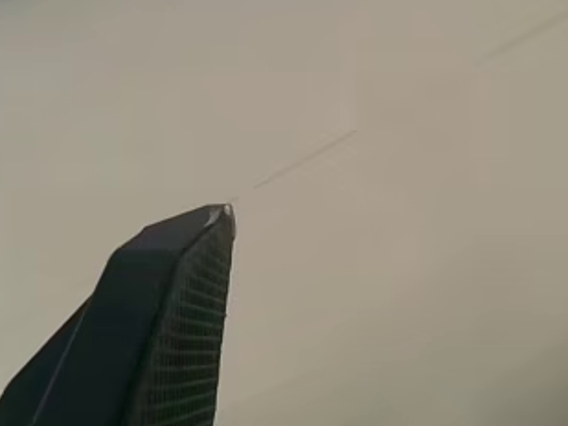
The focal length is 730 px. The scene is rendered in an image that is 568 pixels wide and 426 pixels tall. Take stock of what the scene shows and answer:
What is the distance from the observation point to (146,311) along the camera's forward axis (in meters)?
0.072

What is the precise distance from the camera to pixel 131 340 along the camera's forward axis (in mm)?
69

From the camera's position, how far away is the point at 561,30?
235 mm

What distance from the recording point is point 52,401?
66 mm

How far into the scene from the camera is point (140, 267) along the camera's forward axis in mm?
78

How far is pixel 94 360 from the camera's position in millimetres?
68

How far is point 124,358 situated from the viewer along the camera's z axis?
0.220 feet
